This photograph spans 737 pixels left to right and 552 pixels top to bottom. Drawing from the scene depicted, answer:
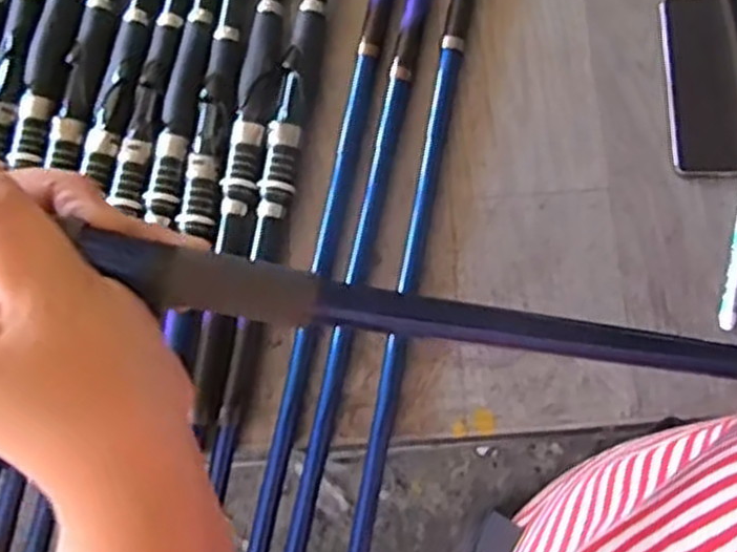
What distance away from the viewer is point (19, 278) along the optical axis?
0.229 m

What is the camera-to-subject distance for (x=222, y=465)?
60.3 centimetres

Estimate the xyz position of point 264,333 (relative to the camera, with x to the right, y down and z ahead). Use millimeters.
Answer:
(-75, 41, 632)

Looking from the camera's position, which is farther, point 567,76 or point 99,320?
point 567,76

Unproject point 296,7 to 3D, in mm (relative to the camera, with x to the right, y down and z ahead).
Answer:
(-59, -222, 684)

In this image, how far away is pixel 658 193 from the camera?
617 millimetres

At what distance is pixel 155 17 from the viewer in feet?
2.290

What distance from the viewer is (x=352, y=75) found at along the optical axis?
66.3 centimetres

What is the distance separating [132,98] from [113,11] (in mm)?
85

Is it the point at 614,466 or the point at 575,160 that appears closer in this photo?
the point at 614,466

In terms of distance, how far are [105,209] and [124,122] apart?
0.446 meters

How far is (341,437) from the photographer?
0.604 m

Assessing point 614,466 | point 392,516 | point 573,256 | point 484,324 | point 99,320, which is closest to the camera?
point 99,320

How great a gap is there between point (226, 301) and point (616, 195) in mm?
439

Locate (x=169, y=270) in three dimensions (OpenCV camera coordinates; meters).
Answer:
(-0.058, -0.002, 0.255)

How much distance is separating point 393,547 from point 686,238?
0.884 meters

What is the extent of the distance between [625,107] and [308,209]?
0.867 feet

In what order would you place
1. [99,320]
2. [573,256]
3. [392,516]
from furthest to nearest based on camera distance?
[392,516] > [573,256] > [99,320]

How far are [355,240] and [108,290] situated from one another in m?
0.406

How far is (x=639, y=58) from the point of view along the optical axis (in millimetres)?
645

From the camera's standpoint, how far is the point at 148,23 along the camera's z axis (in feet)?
2.284

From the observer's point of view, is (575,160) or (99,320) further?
(575,160)

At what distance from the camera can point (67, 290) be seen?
0.772 feet
